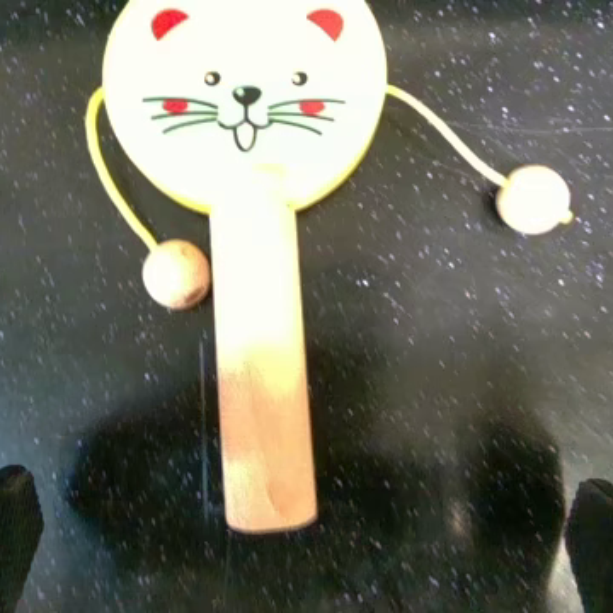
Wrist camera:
My fingers reach the cat-face rattle near [247, 256] once I move one centimetre left, four centimetres up and zero centimetres forward.
